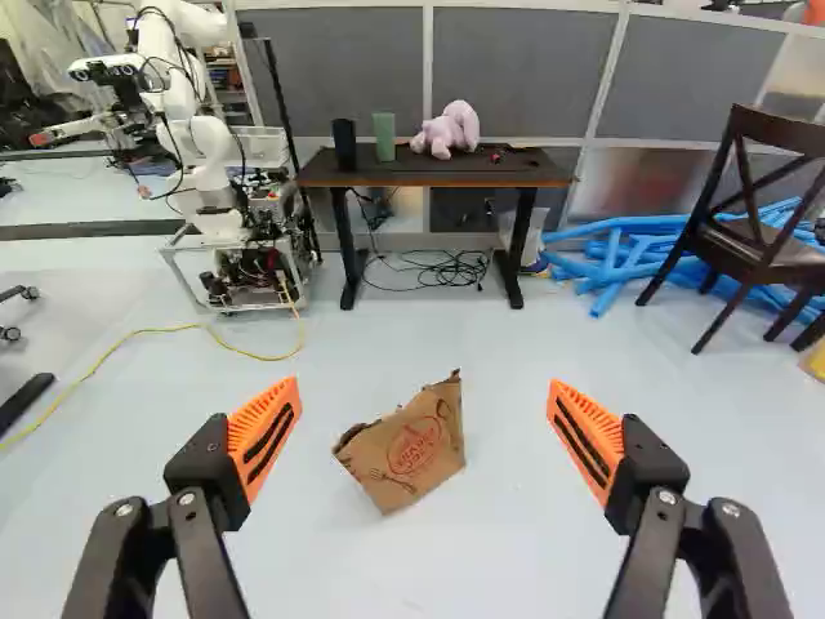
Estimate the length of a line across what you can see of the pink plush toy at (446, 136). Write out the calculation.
True size ≈ 25.8 cm
Endpoints: (429, 149), (476, 116)
Apparent size = √((476 − 429)² + (149 − 116)²) = 57 px
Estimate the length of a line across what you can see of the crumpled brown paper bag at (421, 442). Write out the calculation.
True size ≈ 32.2 cm
Endpoints: (356, 480), (460, 421)
Apparent size = √((460 − 356)² + (480 − 421)²) = 120 px
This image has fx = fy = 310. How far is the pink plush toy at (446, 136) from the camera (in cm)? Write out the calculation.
Distance from the camera = focal length × true size / apparent size = 310 × 25.8 / 57 = 140.3 cm
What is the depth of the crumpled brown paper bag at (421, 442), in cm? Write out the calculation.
Distance from the camera = focal length × true size / apparent size = 310 × 32.2 / 120 = 83.2 cm
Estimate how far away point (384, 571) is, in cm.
77.4
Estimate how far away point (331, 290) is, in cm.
169.0
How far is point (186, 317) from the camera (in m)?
1.515
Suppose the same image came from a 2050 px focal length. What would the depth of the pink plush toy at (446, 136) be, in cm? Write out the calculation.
Distance from the camera = focal length × true size / apparent size = 2050 × 25.8 / 57 = 927.9 cm
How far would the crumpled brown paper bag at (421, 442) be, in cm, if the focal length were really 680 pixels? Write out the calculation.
Distance from the camera = focal length × true size / apparent size = 680 × 32.2 / 120 = 182.5 cm
